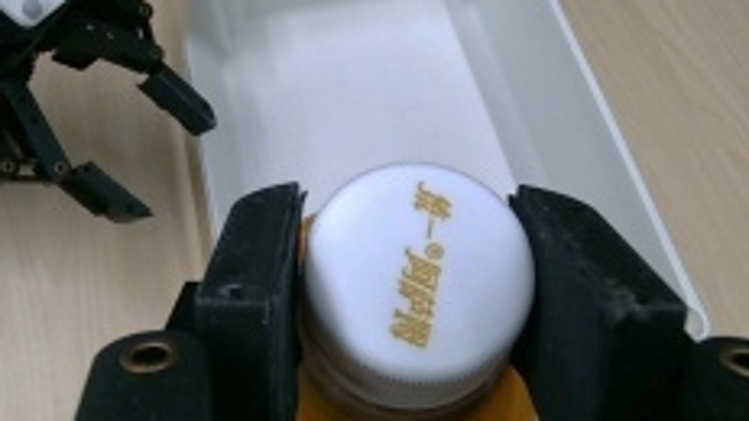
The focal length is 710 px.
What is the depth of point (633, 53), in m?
0.486
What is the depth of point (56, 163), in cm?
31.3
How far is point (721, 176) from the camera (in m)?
0.443
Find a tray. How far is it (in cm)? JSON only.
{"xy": [582, 108], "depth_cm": 38.2}
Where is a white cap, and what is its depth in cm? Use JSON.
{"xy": [419, 270], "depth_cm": 8.6}
